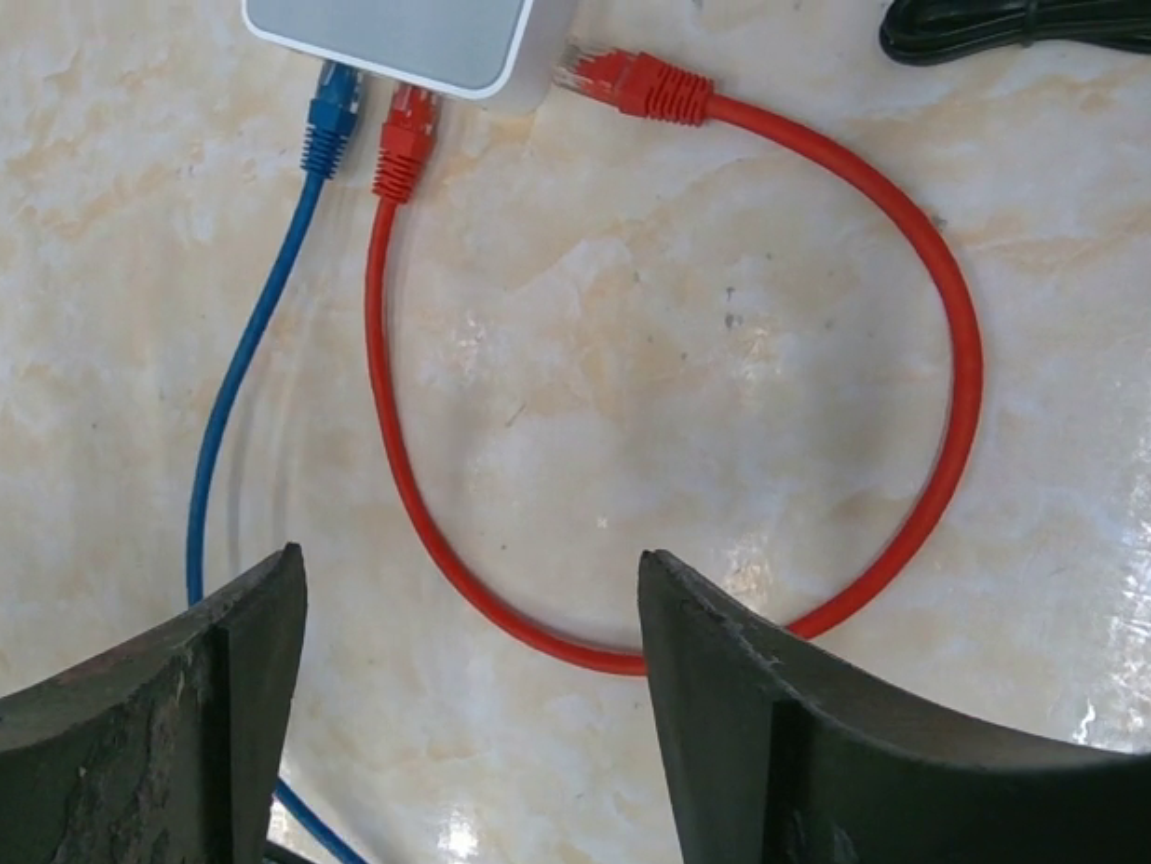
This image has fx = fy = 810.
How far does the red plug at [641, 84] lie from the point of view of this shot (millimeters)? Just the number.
208
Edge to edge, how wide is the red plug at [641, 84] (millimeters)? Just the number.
15
